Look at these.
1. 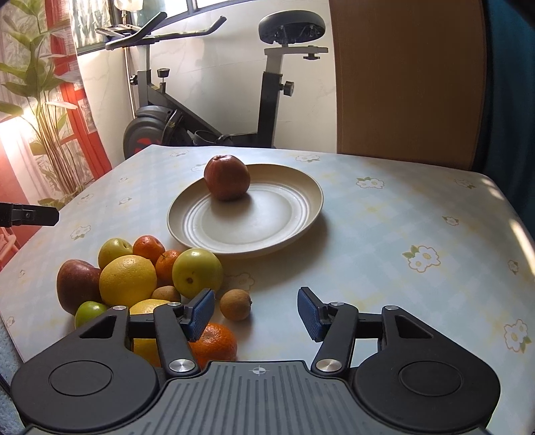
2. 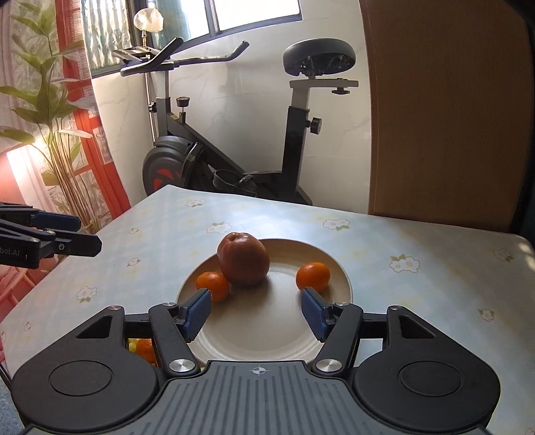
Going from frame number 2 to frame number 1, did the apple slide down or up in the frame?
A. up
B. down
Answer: A.
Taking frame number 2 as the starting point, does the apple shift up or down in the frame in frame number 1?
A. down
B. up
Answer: B.
